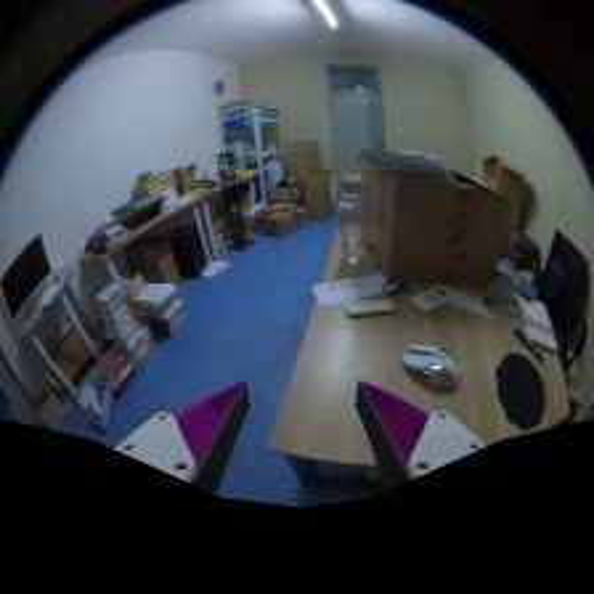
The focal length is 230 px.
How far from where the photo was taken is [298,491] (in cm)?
69.6

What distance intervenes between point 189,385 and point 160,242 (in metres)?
1.35

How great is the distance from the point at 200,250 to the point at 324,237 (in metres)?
1.43

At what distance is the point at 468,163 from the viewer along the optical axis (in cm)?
251.3

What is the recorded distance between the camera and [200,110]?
2.19 m

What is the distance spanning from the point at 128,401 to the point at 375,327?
1.48 meters

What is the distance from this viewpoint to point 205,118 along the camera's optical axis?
2.35m

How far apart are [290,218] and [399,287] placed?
2386mm

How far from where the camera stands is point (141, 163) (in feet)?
5.48

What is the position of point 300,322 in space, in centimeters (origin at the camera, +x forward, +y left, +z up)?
(158.3, -2.4, -17.6)

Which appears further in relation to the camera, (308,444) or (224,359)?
(224,359)

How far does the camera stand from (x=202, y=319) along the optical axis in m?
1.67

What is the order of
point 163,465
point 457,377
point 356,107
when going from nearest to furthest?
1. point 163,465
2. point 457,377
3. point 356,107

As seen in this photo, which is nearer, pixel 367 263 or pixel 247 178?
pixel 367 263

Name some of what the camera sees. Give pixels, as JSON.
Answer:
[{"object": "dark mat", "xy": [521, 391]}]

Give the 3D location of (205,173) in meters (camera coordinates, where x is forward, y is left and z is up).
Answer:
(2.669, 1.255, 1.676)

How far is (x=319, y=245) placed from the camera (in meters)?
2.53

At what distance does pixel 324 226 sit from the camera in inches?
117.25
